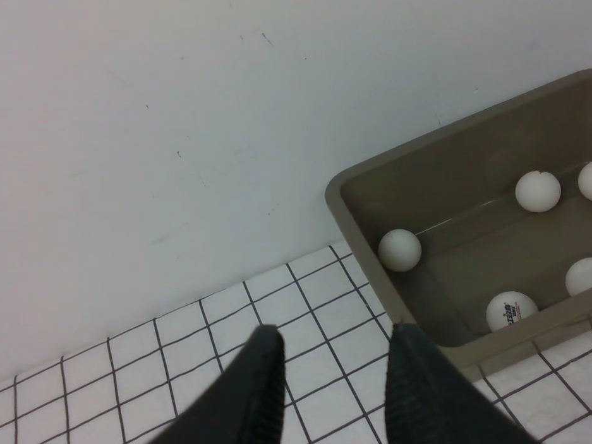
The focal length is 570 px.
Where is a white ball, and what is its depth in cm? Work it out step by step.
Location: (538, 184)
Endpoints: (537, 171), (537, 212)
Apparent size = 212 − 171 = 41 px
True size ≈ 3.9 cm
Depth = focal length × true size / apparent size = 570 × 3.9 / 41 = 54.2 cm
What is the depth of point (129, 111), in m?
0.441
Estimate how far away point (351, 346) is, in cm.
49.9
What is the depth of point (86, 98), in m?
0.424
